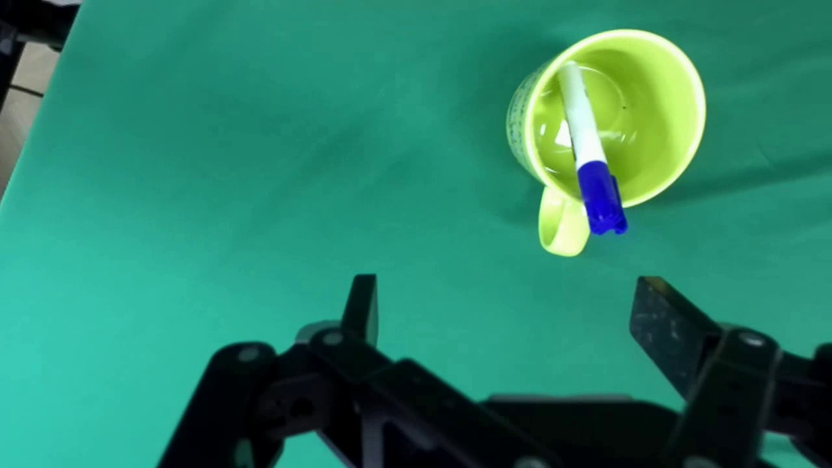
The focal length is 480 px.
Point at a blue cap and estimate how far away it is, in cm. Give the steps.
Pixel: (601, 197)
Endpoints: (584, 203), (619, 194)
Size in the image = √((619 - 584)² + (203 - 194)²) = 36 px
True size ≈ 1.6 cm
Distance from the camera = focal length × true size / size in the image = 480 × 1.6 / 36 = 21.3 cm
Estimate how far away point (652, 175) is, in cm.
25.3
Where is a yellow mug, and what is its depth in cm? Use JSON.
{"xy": [694, 123], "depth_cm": 23.4}
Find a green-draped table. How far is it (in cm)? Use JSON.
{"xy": [500, 335], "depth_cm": 36.8}
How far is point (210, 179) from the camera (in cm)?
34.9
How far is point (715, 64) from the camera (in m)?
0.314
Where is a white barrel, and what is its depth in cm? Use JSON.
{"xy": [580, 114], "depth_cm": 26.7}
